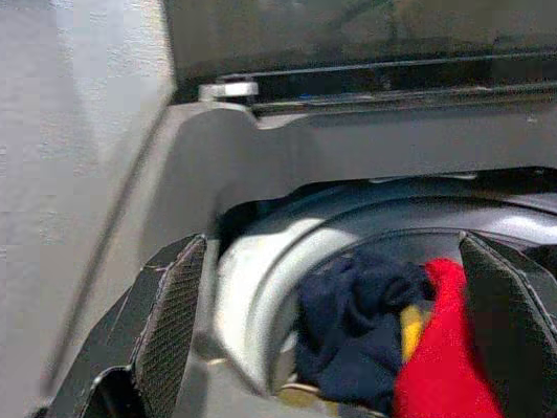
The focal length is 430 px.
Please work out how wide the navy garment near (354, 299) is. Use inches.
about 3.4 in
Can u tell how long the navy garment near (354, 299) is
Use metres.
about 0.140 m
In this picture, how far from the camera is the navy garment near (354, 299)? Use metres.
about 0.391 m
